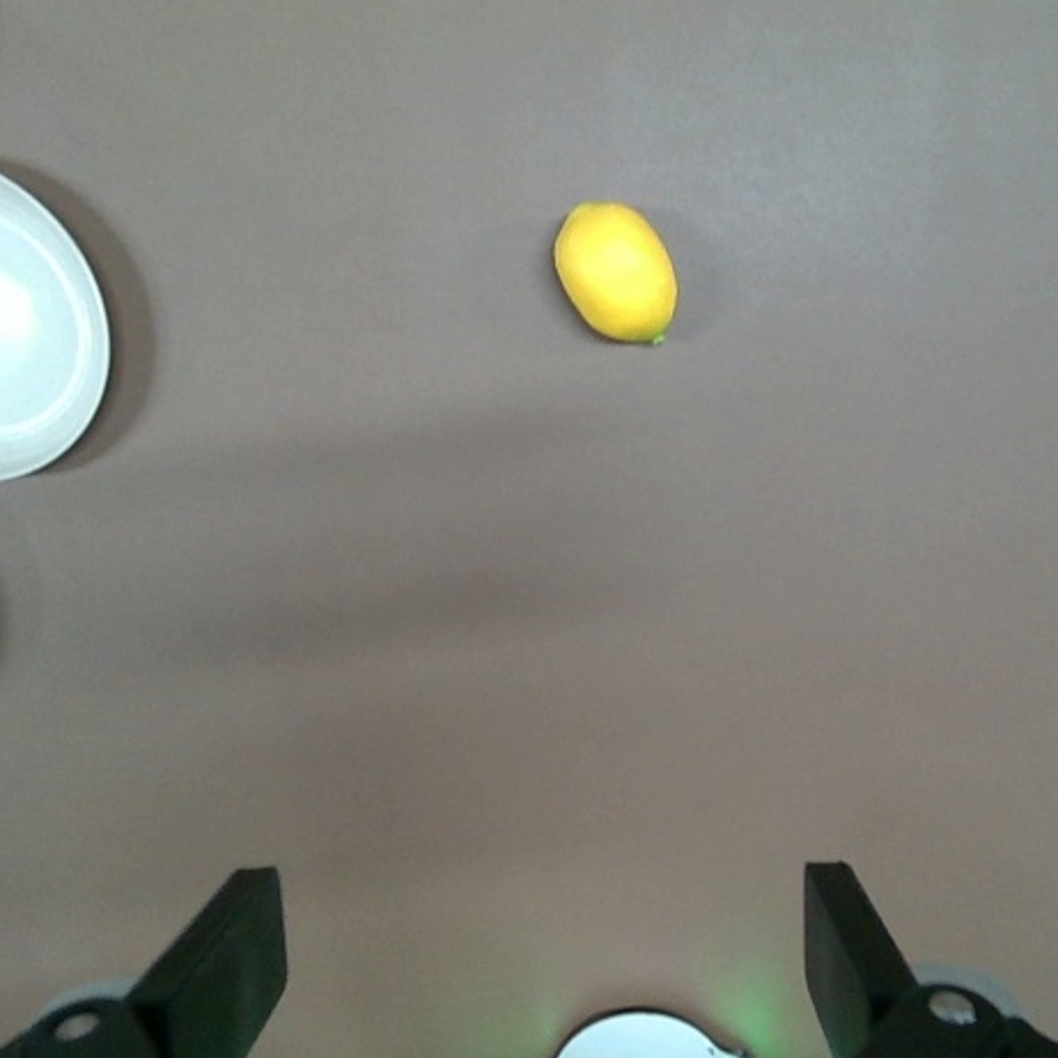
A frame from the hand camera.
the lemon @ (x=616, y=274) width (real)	68 mm
